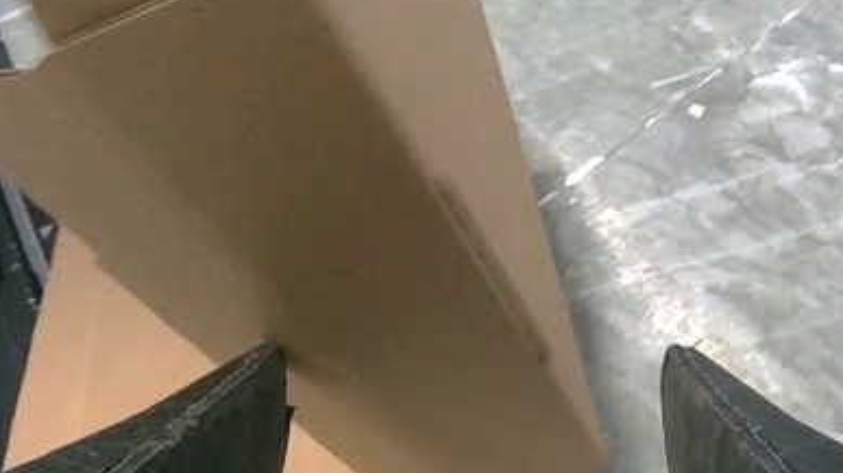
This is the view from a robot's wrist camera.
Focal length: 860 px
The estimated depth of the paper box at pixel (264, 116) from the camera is 4.2 in.
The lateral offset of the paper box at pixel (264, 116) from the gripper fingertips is 0.9 in left.
